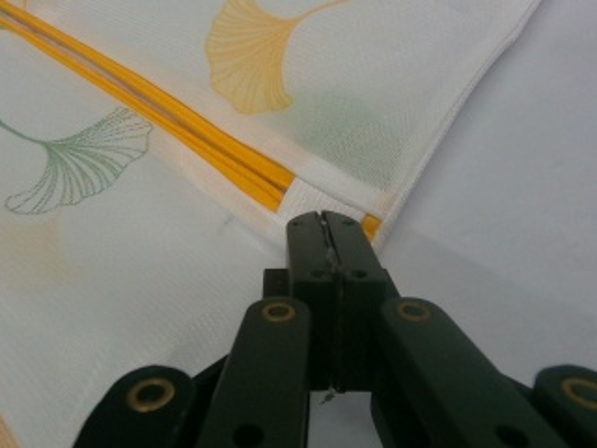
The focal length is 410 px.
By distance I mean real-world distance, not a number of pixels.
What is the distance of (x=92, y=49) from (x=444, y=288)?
16.4 cm

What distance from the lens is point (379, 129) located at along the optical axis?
11.7 centimetres

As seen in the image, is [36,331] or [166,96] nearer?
[36,331]

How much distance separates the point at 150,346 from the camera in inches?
3.90

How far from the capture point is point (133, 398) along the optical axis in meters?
0.053

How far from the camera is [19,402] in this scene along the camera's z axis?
10.4cm

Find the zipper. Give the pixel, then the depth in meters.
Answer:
[172,127], 0.141 meters

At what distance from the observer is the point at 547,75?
0.111 metres

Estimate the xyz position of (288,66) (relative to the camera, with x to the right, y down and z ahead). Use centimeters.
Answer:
(-0.3, -5.2, 13.4)

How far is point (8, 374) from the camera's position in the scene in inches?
4.36

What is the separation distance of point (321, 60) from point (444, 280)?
79 millimetres

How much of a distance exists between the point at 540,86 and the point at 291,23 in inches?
3.22

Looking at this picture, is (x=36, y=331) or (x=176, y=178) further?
(x=176, y=178)

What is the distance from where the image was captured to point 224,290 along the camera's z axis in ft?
0.326

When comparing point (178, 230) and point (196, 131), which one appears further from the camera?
point (196, 131)

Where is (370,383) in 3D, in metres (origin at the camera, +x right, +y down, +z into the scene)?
(0.013, 0.029, 0.074)

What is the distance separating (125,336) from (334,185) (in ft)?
0.214

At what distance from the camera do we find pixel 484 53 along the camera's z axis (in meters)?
0.118
